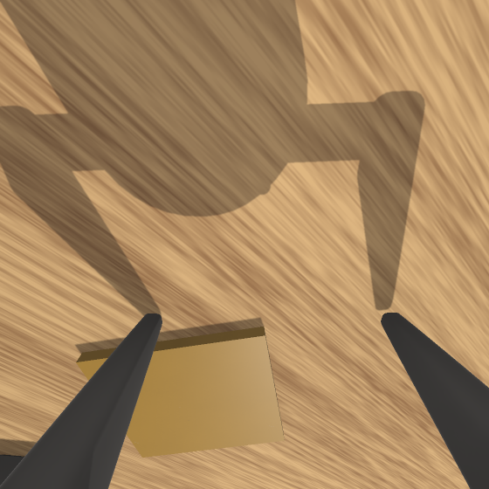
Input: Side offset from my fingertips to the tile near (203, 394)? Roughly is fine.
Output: 3 cm left
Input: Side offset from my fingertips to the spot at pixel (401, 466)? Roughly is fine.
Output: 9 cm right
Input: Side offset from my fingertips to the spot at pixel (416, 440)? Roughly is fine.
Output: 9 cm right
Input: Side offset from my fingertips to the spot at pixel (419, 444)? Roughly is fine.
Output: 9 cm right
